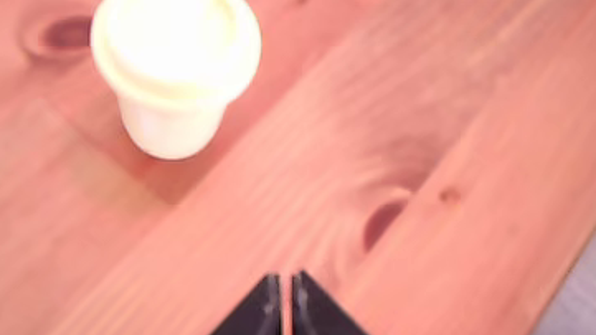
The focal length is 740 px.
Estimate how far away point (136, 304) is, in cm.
17.5
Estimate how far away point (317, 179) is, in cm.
19.7
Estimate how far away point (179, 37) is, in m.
0.16
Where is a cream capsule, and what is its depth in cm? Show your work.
Pixel: (175, 56)
Edges: (112, 90), (256, 20)
Size in pixels = √((256 - 112)² + (90 - 20)²) = 160 px
Real size ≈ 3.6 cm
Distance = focal length · real size / size in pixels = 740 · 3.6 / 160 = 16.6 cm
